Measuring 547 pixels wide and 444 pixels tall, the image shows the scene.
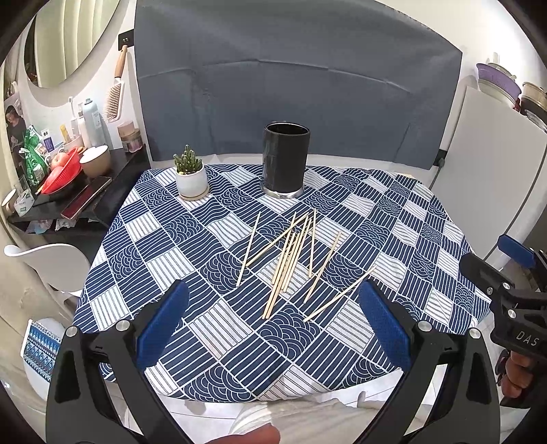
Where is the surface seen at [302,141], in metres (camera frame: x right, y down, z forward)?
(0.065, -0.176, 0.428)

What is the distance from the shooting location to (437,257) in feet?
1.296

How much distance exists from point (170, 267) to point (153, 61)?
579 mm

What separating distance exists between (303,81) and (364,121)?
0.253 meters

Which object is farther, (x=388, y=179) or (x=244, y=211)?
(x=388, y=179)

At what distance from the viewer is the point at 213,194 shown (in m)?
0.503

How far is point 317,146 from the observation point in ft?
2.196

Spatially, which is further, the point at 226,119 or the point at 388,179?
the point at 388,179

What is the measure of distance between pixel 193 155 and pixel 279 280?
0.330 m

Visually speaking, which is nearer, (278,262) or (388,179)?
(278,262)

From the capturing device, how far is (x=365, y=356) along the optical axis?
9.81 inches

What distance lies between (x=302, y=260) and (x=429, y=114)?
771 mm

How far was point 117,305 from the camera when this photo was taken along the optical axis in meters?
0.270

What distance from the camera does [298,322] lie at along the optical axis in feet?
0.953

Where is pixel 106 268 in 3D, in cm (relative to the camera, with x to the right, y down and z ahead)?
(-33.4, 9.1, 31.8)

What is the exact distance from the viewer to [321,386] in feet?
0.715

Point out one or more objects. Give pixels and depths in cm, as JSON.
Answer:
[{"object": "tablecloth", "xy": [219, 328], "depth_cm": 27.4}, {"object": "black cup", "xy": [285, 161], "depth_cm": 45.1}, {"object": "potted cactus", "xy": [190, 176], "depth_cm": 43.8}]

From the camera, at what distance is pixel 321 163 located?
715 millimetres
